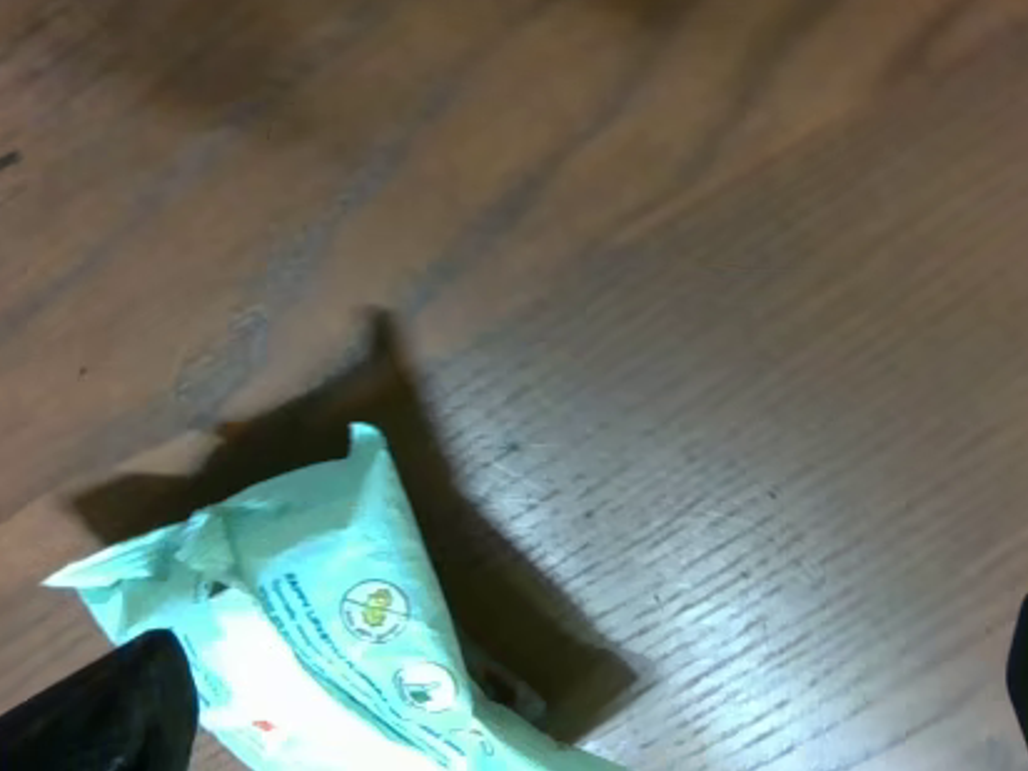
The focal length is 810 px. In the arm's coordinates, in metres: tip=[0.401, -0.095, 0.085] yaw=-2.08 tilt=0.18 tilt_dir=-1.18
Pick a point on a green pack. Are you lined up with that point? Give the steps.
Green pack: at (350, 667)
Where the gripper would land: (534, 424)
Error right in the image ≈ -0.038 m
Error up in the image ≈ -0.036 m
Image right, in the arm's axes = (cos(yaw), sin(yaw)) = (cos(-2.08), sin(-2.08)) = (-0.487, -0.873)
Image up, in the arm's axes = (-sin(yaw), cos(yaw)) = (0.873, -0.487)
Move = error right × image right + error up × image up = -0.038 × (-0.487, -0.873) + (-0.036) × (0.873, -0.487) = (-0.013, 0.051) m
New position = tip + move = (0.401, -0.095) + (-0.013, 0.051) = (0.388, -0.044) m
Length of the move = √((-0.013)² + 0.051²) = 0.053 m
Lined up (within 0.02 m)? 0.053 ≥ 0.02, so no
